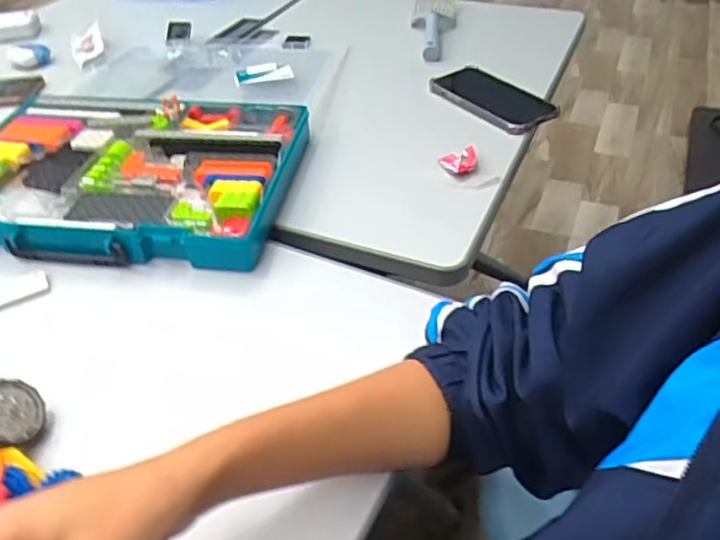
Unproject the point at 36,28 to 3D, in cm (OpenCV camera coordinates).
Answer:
(-56.0, -41.9, 106.3)

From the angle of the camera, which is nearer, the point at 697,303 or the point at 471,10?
the point at 697,303

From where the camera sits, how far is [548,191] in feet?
5.766

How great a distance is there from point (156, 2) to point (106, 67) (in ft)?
1.127

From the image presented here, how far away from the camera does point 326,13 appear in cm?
109.9

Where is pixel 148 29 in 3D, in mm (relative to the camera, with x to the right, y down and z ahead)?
(-418, -475, 1221)

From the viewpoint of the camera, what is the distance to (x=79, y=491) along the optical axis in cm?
30.4

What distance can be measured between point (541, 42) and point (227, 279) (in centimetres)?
77.6

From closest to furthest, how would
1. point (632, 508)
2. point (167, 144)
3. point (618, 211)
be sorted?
point (632, 508) → point (167, 144) → point (618, 211)

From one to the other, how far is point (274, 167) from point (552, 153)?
4.491ft

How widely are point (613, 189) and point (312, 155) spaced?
50.01 inches

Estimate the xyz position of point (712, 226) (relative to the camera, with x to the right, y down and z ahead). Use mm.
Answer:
(160, -20, 288)

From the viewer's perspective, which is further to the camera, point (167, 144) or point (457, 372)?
point (167, 144)

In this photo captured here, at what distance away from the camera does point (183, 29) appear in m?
0.939

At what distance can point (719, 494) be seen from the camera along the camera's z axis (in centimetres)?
18.8

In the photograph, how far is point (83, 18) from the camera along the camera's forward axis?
47.82 inches

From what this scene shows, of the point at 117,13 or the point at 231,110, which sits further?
the point at 117,13

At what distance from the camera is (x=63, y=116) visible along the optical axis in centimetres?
72.0

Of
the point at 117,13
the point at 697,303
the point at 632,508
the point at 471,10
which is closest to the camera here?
the point at 632,508

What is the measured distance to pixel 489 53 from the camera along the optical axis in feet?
3.430

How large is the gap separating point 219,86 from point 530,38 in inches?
21.27

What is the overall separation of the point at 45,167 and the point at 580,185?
56.35 inches

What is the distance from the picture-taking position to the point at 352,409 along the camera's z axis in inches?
14.48
